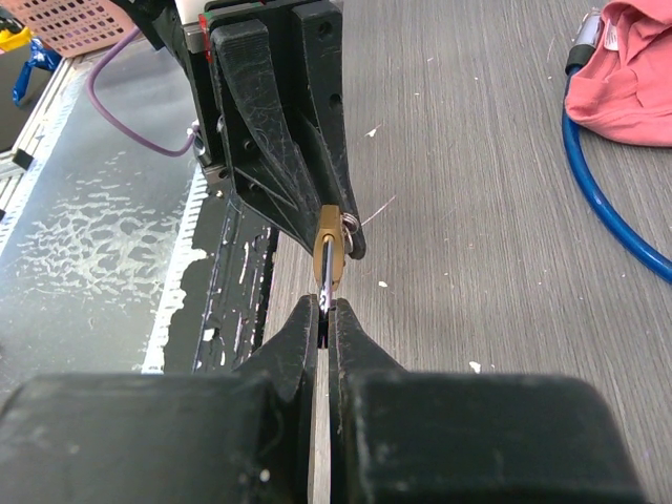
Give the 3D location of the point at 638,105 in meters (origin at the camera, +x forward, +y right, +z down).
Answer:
(0.363, 0.274, -0.135)

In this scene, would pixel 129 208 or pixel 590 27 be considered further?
pixel 129 208

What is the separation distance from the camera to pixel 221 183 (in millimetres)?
514

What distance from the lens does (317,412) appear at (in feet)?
1.13

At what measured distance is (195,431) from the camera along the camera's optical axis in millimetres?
33

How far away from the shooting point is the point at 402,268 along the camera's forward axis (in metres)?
0.38

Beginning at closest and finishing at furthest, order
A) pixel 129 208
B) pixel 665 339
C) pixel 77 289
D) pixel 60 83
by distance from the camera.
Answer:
pixel 665 339 < pixel 77 289 < pixel 129 208 < pixel 60 83

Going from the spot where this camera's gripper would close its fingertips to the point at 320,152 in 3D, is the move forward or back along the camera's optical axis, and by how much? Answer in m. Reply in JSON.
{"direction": "forward", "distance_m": 0.057}

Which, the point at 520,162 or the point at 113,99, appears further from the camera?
the point at 113,99

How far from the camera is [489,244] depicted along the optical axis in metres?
0.36

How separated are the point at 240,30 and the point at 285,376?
0.15m

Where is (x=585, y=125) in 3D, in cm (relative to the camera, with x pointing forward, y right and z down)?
(35.7, 22.3, -11.5)

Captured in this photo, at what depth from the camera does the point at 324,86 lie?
0.645 ft

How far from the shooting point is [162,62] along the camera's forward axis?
0.72 meters

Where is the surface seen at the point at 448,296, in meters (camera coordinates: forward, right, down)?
(0.350, 0.101, 0.034)

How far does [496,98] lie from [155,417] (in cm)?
47.4

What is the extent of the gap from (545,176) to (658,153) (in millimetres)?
87

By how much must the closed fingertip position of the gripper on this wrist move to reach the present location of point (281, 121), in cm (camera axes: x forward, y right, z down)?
(4.3, -2.0, -8.1)

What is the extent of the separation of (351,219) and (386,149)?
0.27 metres

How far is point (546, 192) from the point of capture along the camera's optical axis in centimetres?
36.2

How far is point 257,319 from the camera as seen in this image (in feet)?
1.33

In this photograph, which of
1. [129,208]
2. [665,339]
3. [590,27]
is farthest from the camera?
[129,208]

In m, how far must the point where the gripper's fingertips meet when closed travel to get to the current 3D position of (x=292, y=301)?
0.26

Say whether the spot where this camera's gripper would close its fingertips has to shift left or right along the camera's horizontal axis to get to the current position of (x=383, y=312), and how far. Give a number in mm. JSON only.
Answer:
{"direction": "right", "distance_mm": 49}

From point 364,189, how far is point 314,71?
0.25m

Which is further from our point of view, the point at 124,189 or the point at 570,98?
the point at 124,189

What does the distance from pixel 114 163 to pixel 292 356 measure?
641 millimetres
